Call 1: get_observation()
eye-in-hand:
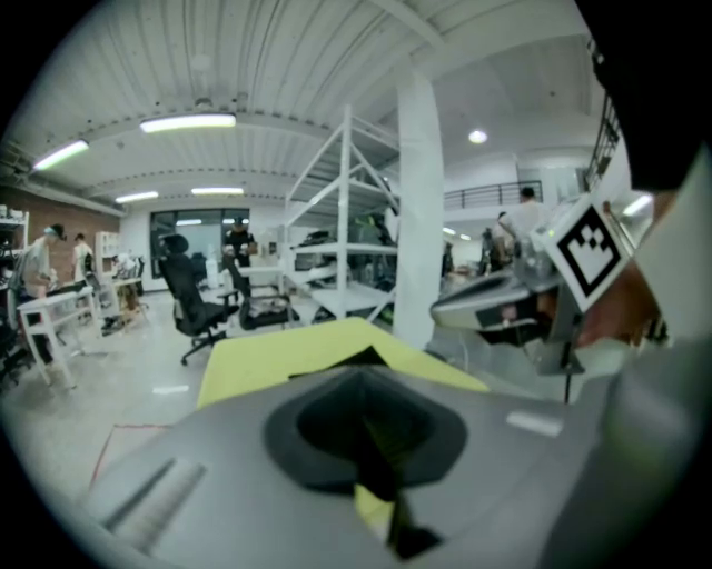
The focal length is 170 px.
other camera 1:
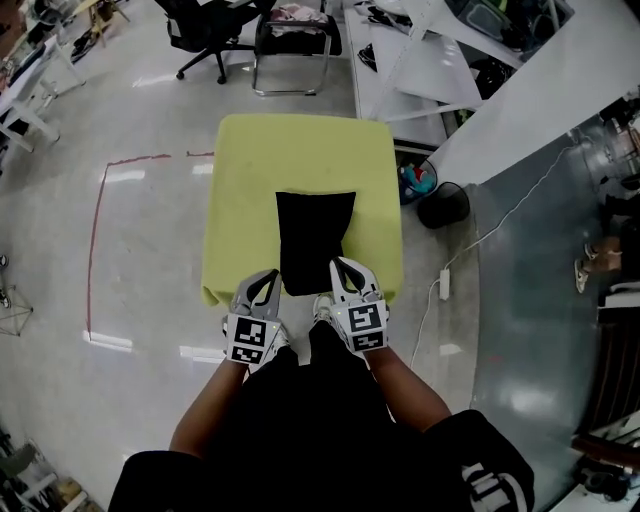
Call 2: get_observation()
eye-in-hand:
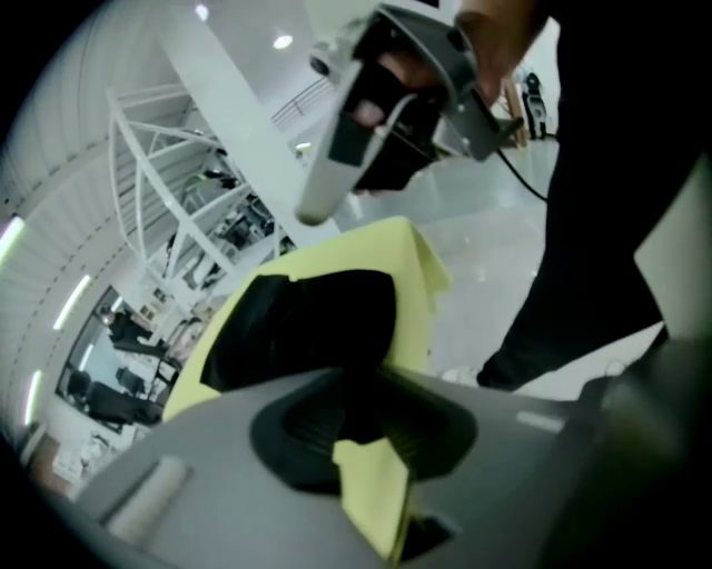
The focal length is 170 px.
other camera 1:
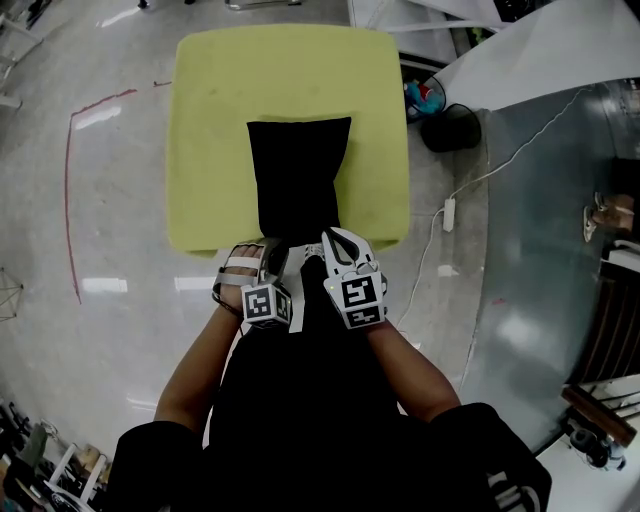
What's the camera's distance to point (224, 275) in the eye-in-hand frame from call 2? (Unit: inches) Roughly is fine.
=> 45 inches.
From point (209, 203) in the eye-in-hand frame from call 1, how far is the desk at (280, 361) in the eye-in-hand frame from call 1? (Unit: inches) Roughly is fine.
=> 243 inches.
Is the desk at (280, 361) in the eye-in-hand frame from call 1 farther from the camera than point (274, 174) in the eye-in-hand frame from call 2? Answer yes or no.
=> No.
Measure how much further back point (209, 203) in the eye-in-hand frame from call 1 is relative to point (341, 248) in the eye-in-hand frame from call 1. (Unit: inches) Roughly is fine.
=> 113 inches.
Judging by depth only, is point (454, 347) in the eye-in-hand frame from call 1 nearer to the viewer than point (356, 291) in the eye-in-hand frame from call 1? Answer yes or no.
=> Yes.
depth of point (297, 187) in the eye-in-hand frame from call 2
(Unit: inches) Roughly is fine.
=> 36 inches.
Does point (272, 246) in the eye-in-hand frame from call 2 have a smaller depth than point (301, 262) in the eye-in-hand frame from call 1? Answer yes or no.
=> Yes.
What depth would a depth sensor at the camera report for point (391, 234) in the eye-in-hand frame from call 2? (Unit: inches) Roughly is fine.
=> 13 inches.
